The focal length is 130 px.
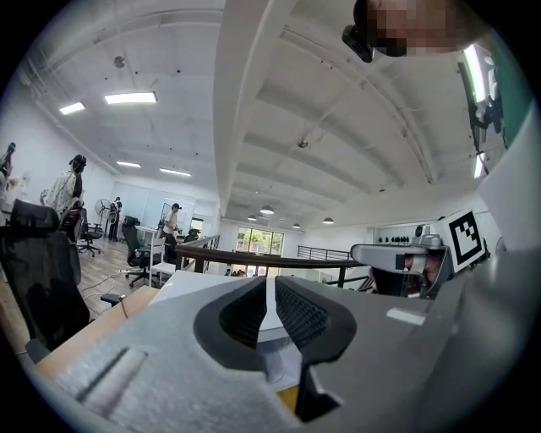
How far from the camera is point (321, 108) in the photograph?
74.20 inches

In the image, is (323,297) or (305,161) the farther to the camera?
(305,161)

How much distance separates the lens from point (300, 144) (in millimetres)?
2071

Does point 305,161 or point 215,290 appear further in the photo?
point 305,161

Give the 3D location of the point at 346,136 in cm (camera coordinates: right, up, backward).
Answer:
(169.6, 177.0, -232.8)

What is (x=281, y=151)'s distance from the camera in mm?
3182

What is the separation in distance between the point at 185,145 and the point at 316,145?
3.66 metres

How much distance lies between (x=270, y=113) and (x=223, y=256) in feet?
9.08

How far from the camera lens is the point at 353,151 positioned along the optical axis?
105.66 inches

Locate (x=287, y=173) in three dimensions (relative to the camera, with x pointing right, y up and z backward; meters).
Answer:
(0.584, 1.384, -4.055)

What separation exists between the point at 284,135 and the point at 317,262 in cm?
288.4

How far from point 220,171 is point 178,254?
168.7 cm

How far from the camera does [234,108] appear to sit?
89.1cm

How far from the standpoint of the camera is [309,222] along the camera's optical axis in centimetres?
557.4

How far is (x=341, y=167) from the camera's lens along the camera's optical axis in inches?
132.92

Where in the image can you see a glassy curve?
[272, 364]

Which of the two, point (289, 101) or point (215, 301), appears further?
point (289, 101)

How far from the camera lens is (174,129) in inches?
97.50
